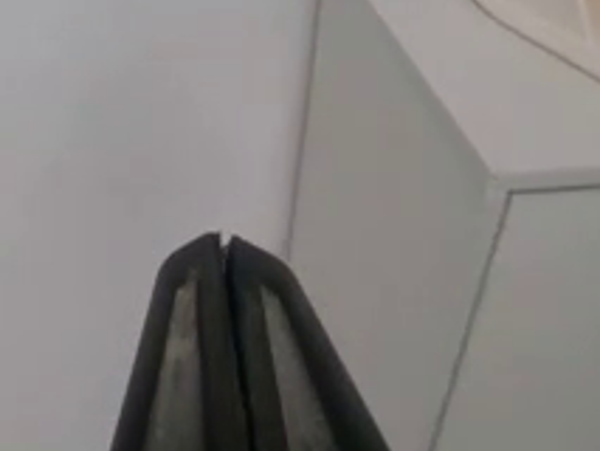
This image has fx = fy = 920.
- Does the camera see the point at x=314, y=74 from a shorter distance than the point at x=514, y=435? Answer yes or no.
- No
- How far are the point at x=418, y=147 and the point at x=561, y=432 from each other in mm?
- 148 mm
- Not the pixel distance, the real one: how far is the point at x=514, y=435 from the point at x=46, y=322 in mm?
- 360 mm
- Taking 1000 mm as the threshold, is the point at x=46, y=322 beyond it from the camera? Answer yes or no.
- No
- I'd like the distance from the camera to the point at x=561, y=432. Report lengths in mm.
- 443 mm
